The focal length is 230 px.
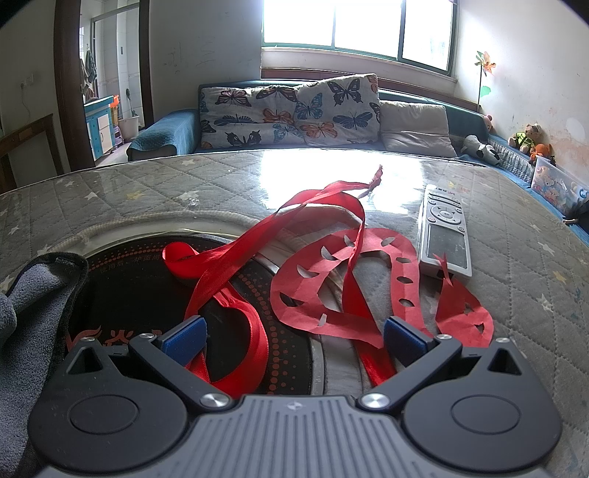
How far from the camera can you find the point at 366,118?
1075 mm

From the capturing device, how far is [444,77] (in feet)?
5.17

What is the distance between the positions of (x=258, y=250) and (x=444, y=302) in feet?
0.52

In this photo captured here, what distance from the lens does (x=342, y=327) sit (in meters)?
0.14

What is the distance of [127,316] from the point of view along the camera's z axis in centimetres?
12.9

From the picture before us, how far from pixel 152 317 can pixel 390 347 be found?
0.15 m

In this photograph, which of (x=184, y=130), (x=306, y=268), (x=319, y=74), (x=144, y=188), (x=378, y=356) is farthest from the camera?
(x=319, y=74)

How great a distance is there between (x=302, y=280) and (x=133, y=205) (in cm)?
24.7

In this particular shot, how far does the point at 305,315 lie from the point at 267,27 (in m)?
1.92

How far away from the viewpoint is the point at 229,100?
3.333ft

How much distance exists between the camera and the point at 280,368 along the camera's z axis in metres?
0.12

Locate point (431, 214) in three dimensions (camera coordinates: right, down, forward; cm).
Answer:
(15.2, -1.3, 23.8)

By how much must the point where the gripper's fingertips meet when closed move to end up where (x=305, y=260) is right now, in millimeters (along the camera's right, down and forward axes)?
(6, -9, 56)

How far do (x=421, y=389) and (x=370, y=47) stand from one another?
84.65 inches

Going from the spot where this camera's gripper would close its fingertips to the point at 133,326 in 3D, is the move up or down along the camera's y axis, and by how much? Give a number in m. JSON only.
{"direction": "down", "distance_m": 0.033}

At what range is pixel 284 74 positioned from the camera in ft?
4.06

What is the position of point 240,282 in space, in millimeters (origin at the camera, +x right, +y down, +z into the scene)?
(-41, 41, 166)

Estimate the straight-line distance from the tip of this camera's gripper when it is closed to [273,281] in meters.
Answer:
0.04

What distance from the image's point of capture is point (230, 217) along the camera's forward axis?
9.49 inches

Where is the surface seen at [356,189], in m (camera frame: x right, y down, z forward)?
(0.079, -0.048, 0.308)

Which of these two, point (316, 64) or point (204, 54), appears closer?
point (204, 54)

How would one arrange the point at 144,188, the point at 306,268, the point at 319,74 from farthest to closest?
1. the point at 319,74
2. the point at 144,188
3. the point at 306,268

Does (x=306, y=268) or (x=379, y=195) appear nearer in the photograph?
(x=306, y=268)

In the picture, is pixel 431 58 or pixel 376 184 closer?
pixel 376 184

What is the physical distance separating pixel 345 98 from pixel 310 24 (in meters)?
0.97

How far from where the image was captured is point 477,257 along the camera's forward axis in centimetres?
21.0

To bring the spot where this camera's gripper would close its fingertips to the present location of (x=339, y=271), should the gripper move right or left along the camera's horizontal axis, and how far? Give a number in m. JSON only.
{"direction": "right", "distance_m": 0.032}
